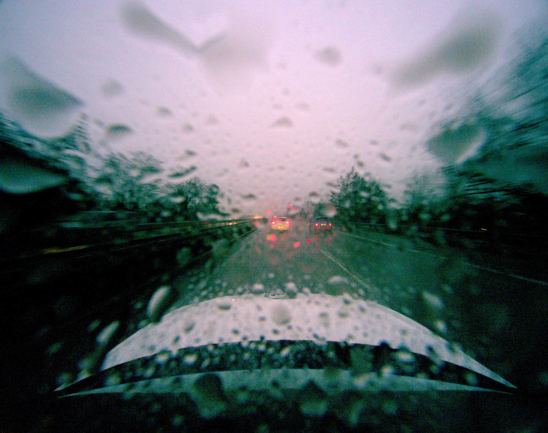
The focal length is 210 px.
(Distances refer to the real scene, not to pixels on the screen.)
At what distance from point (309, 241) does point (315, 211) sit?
101 inches

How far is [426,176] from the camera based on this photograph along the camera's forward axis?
2388 centimetres

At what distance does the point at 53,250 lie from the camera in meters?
4.09

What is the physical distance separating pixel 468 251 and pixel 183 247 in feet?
40.4

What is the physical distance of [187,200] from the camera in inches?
1785

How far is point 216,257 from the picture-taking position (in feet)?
25.6

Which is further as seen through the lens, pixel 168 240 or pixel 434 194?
pixel 434 194

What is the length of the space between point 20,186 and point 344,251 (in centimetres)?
3025

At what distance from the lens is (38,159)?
1759cm

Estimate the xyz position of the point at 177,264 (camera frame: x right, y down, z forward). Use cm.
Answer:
(-303, 146, 617)

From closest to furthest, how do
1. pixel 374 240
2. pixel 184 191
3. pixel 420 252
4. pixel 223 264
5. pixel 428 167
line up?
pixel 223 264 < pixel 420 252 < pixel 374 240 < pixel 428 167 < pixel 184 191

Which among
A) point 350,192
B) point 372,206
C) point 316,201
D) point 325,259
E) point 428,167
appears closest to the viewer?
point 325,259

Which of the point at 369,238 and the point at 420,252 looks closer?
the point at 420,252

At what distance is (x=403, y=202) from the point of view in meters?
24.4

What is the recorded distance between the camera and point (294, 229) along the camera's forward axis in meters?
18.2

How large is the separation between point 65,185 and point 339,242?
1041 inches

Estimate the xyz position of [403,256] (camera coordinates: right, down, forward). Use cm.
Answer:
(465, 149, 760)

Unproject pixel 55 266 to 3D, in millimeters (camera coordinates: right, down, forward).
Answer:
(-3582, 810, 3305)

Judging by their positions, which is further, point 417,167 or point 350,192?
point 350,192

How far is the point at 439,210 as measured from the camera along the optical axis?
1943 centimetres

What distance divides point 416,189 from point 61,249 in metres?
27.2

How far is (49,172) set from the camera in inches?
690

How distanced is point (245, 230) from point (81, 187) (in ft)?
56.1
